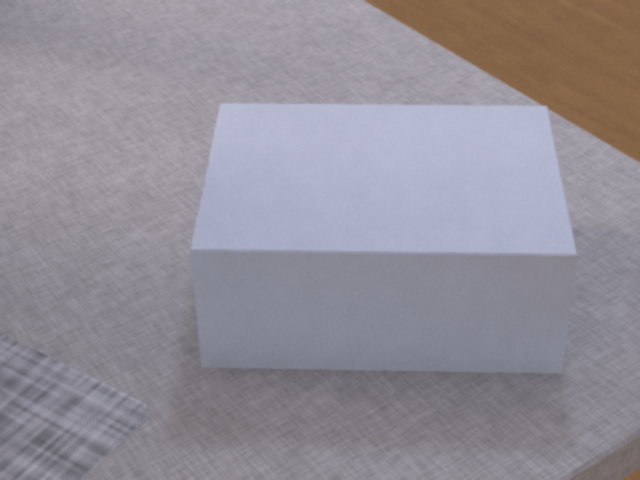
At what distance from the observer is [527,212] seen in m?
0.610

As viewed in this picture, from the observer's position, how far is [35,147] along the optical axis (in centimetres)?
80.5

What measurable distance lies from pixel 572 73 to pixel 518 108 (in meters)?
1.974

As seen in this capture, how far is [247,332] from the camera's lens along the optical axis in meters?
0.619

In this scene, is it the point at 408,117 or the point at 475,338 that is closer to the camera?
the point at 475,338

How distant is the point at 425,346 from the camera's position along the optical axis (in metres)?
0.620

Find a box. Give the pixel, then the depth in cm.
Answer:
(383, 240), 59.3 cm

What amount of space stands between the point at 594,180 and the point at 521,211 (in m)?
0.171

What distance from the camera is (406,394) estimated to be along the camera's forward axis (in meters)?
0.618

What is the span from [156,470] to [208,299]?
86 mm

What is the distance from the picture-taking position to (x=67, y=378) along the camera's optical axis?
0.630 meters

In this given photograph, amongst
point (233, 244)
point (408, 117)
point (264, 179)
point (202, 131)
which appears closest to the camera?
point (233, 244)

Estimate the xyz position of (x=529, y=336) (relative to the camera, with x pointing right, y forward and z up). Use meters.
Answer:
(0.103, 0.613, -0.047)

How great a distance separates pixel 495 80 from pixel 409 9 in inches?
79.68

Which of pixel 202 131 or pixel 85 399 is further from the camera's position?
pixel 202 131

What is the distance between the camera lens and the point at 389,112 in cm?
68.7

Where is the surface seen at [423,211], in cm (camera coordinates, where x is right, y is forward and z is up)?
(5.1, 61.2, 1.4)

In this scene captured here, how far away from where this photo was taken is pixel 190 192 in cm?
76.2
